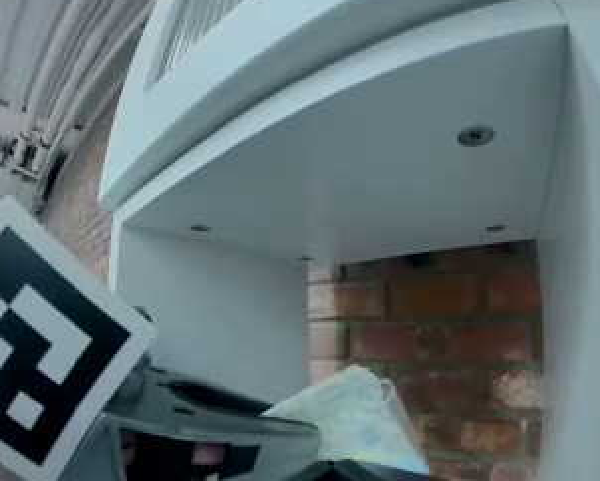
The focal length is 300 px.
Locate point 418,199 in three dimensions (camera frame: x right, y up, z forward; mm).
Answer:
(70, 26, 174)

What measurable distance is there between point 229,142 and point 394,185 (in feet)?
0.282

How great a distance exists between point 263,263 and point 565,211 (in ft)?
0.874

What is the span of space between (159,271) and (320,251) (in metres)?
0.147

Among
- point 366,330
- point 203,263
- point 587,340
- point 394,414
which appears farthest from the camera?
point 366,330

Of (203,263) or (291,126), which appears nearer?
(291,126)

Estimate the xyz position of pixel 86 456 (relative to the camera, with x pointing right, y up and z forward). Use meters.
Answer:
(-0.071, -0.063, 0.070)

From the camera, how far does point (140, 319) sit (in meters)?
0.089

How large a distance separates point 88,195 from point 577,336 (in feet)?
6.368

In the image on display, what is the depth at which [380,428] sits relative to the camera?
157 mm

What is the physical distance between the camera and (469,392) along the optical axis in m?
0.293

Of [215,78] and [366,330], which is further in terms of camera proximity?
[366,330]

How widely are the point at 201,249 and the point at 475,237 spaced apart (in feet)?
0.775

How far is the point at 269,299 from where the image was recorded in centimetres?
31.7

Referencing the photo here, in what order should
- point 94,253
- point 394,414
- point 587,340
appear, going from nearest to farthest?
point 587,340 → point 394,414 → point 94,253

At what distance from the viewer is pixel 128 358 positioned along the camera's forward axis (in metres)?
0.082

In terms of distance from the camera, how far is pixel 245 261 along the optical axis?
299 millimetres

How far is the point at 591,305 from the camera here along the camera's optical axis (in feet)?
0.236

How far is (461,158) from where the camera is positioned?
0.127m

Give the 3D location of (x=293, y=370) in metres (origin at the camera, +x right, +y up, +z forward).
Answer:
(-0.010, -0.149, 0.323)

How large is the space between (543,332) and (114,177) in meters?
0.431

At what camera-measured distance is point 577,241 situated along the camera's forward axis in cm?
8.8

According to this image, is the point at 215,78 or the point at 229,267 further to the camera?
the point at 229,267
